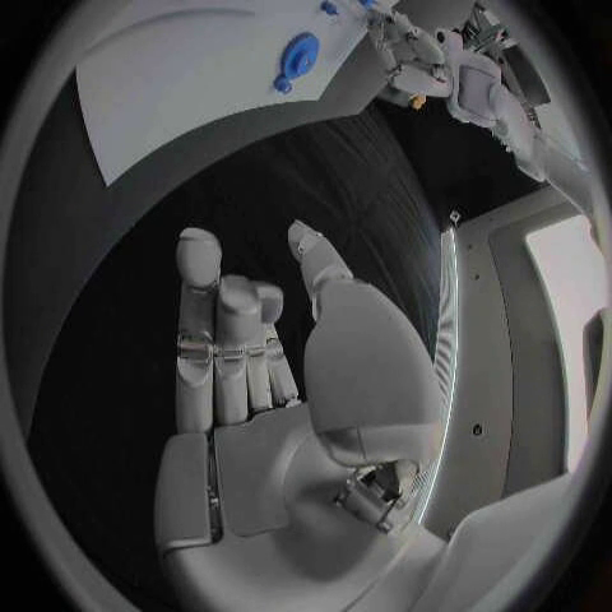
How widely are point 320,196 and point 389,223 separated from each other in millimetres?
684

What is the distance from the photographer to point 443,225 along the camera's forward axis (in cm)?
201.8

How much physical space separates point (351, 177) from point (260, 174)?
67.7 cm

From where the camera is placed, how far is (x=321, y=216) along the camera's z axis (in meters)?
0.86

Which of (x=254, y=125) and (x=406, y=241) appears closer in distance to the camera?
(x=254, y=125)

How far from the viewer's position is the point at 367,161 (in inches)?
47.67

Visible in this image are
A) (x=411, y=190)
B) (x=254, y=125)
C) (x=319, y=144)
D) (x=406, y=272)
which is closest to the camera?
(x=254, y=125)

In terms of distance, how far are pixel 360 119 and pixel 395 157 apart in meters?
0.59

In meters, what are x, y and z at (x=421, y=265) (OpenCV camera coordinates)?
(1.185, -0.302, 1.434)

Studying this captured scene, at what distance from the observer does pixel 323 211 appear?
877 mm

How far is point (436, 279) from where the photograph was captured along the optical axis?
1.64 m

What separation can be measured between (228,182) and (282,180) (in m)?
0.27

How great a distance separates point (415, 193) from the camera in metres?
1.67

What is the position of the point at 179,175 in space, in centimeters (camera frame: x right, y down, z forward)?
(-16.8, -14.2, 17.5)

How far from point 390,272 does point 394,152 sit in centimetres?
145.5

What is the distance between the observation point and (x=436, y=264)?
1699mm

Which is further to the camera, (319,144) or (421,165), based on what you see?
(421,165)

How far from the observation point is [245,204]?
0.65m

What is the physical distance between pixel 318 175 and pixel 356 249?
417mm

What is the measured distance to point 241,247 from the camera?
2.046ft

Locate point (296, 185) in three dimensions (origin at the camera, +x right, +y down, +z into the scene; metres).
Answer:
(-0.024, -0.489, 0.805)

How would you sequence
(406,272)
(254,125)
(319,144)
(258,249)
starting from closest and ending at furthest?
1. (254,125)
2. (258,249)
3. (319,144)
4. (406,272)
